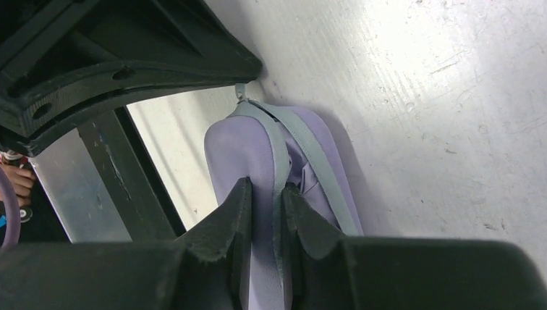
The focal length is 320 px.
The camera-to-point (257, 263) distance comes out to 5.2 inches.
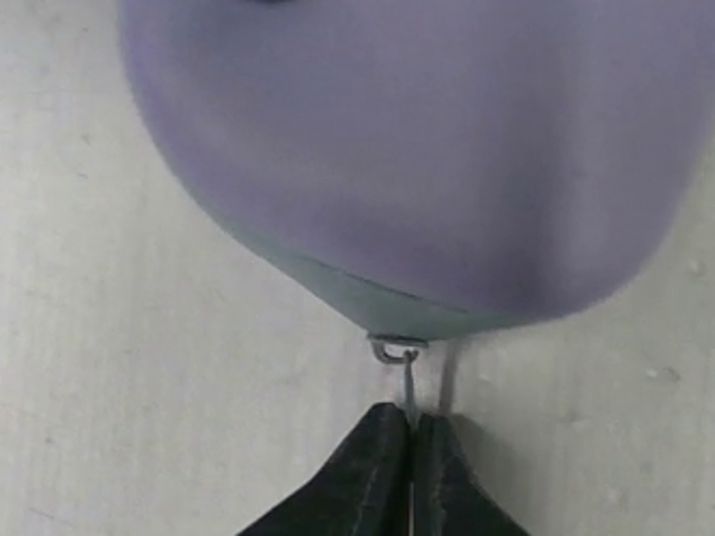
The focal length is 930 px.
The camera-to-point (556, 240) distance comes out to 4.3 inches.
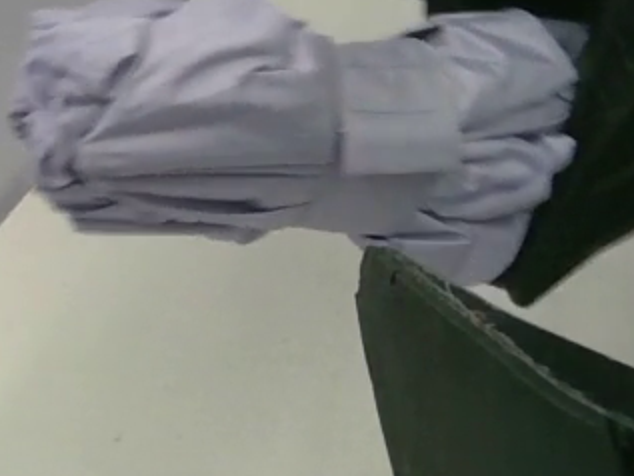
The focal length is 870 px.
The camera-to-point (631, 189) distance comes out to 10.3 inches.
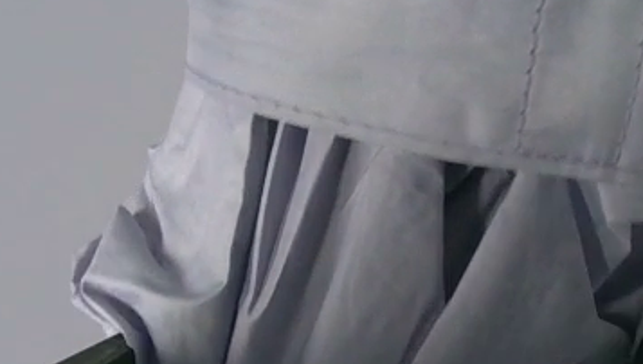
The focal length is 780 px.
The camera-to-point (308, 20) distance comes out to 4.3 inches.
